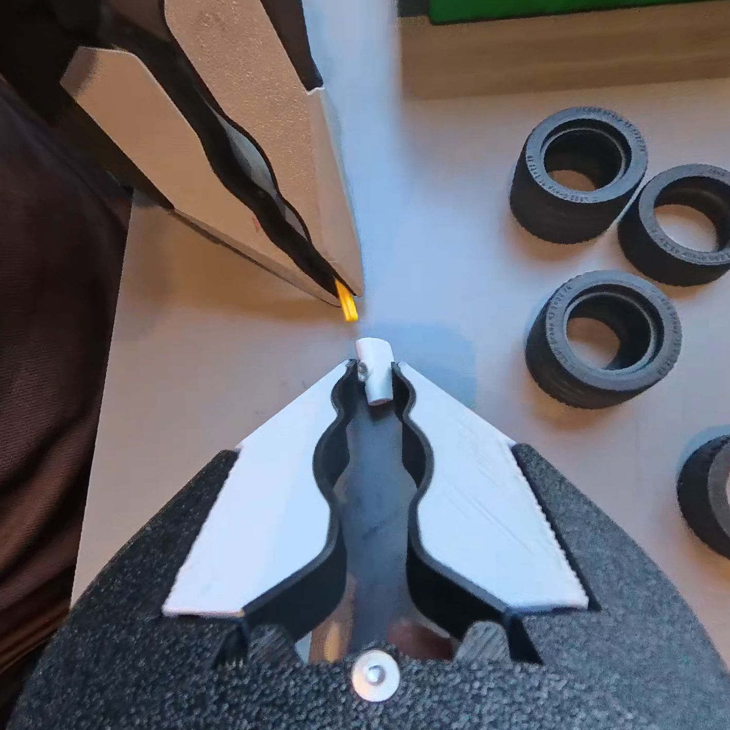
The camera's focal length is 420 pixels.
Give the 3D distance separating the point at (634,430) and the point at (164,636).
(1) 15.0 cm (2) 4.5 cm (3) 10.0 cm (4) 6.7 cm
Answer:
1
Say whether the point at (323,110) is located less than 8 cm from the camera that shot this.
(1) No (2) Yes
Answer:
1
Distance of the point at (83,647) from the lens?
(1) 5.5 cm (2) 2.6 cm
Answer:
1
Next, the distance between the point at (120,498) and the point at (323,110).
(1) 6.9 cm (2) 14.8 cm
Answer:
2
Given 26 cm, is the point at (120,498) nearer the camera than that?
(1) No (2) Yes
Answer:
2
Depth of the point at (674,112) from the viewer?
(1) 12.7 cm (2) 18.2 cm (3) 26.2 cm (4) 37.7 cm
Answer:
2
